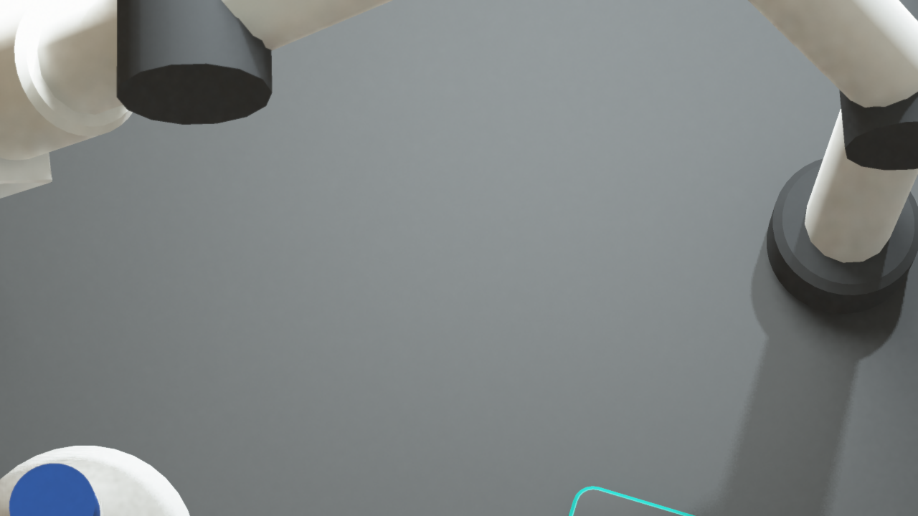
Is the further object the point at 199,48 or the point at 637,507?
the point at 637,507

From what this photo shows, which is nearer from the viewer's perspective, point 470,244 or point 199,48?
point 199,48

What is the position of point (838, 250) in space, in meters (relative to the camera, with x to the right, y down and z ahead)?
(0.175, -0.003, 1.279)

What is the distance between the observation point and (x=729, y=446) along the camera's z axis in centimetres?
129.5

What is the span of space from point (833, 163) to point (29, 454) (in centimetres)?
39.7

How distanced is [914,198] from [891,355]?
75mm

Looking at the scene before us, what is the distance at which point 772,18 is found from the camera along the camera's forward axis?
3.410ft

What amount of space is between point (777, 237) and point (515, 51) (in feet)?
0.547

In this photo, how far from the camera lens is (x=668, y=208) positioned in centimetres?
133.6

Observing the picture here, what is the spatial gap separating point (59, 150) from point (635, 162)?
280mm

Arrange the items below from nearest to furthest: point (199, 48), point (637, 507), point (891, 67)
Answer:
point (199, 48) < point (891, 67) < point (637, 507)

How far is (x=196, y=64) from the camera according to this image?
93.2 cm

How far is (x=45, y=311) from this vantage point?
1.316 metres

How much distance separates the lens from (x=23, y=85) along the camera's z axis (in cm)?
100.2

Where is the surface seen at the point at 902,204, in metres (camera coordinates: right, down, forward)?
(0.200, -0.024, 1.244)

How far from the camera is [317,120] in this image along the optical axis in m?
1.350

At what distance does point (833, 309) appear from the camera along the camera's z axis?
1309 mm

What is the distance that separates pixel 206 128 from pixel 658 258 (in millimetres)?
229

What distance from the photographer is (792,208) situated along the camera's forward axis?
129.8cm

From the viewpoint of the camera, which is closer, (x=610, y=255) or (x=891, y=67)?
(x=891, y=67)

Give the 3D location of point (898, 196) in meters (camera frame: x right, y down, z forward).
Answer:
(0.193, -0.027, 1.217)

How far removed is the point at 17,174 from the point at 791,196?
40.6 centimetres

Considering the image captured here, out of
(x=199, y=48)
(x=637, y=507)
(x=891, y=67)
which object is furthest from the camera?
(x=637, y=507)
